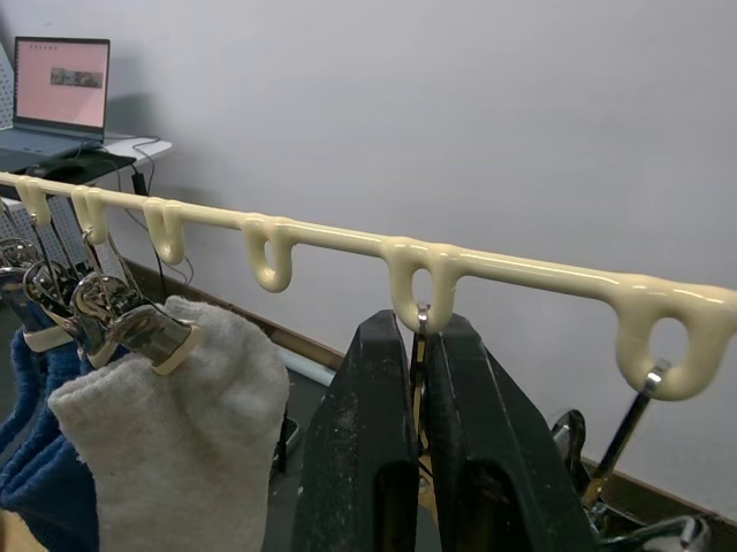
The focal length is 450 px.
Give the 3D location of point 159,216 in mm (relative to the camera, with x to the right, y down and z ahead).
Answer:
(-54, -15, 115)

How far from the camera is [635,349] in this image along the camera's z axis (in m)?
0.073

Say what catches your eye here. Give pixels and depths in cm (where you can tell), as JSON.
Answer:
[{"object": "metal clip", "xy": [419, 317], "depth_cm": 8.6}, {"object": "hanger bar", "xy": [333, 238]}, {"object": "laptop", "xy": [63, 82]}]

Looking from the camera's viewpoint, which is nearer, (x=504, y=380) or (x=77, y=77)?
(x=504, y=380)

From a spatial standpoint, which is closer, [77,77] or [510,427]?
[510,427]

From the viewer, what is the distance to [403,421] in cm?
6.3

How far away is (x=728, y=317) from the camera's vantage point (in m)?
0.067

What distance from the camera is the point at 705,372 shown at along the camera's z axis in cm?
7.0

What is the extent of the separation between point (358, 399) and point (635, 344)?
0.046 meters

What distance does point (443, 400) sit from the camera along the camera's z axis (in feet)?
0.234

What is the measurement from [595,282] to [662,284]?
0.010 metres

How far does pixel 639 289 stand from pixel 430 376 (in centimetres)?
3.7

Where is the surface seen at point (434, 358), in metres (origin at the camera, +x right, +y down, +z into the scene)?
(0.012, 0.015, 0.080)

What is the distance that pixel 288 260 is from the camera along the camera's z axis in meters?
0.098

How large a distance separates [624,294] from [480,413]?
0.101ft

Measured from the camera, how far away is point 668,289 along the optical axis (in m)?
0.070

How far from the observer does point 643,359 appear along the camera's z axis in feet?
0.242
